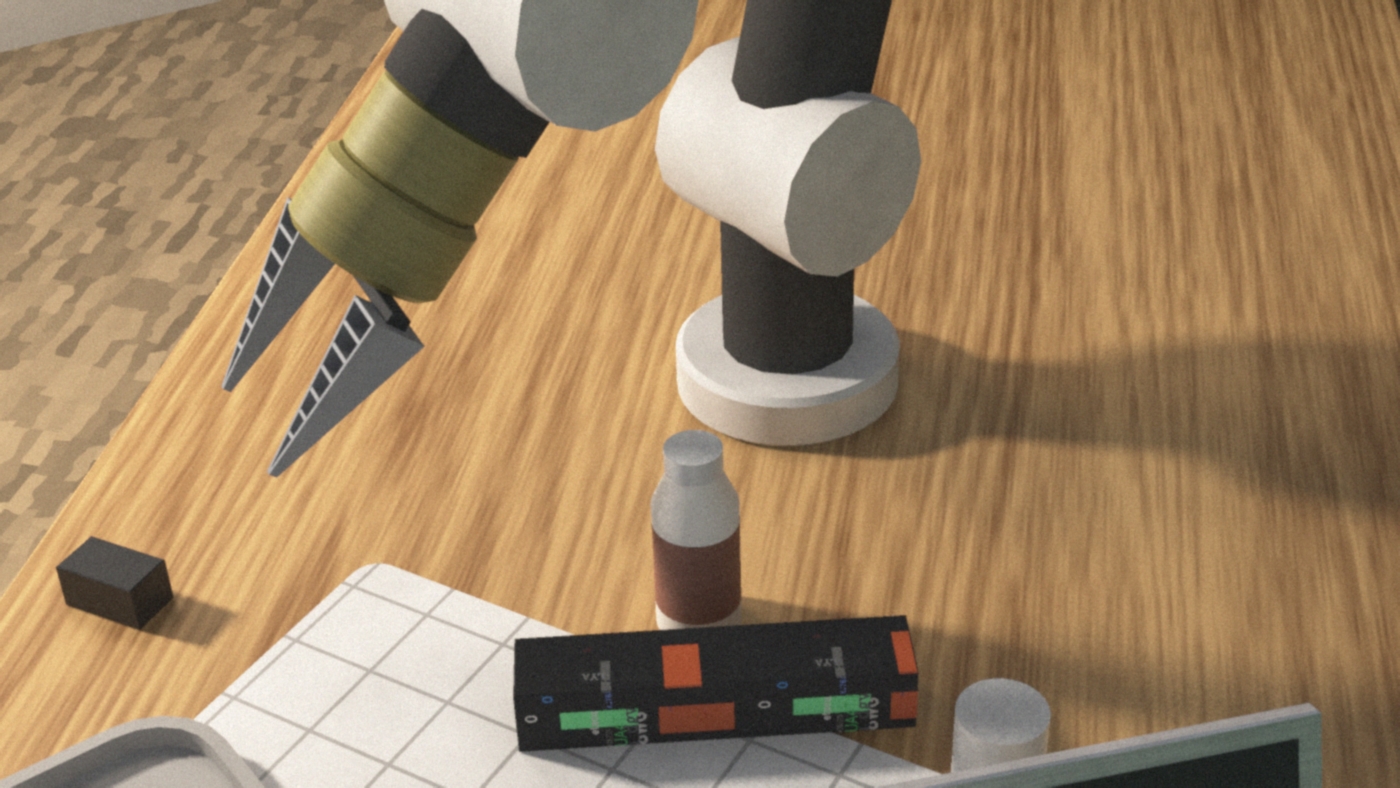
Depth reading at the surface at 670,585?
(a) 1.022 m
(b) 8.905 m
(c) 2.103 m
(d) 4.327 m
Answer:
(a)
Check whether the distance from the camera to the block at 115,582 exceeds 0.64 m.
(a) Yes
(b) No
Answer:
(a)
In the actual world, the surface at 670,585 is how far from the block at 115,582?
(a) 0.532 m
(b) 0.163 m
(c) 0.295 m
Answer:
(c)
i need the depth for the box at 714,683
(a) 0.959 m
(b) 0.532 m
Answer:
(a)
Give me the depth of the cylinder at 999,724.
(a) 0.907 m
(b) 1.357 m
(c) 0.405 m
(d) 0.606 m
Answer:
(a)
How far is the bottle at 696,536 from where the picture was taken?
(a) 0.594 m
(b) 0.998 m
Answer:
(b)
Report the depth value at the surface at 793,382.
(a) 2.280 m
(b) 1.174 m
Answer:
(b)
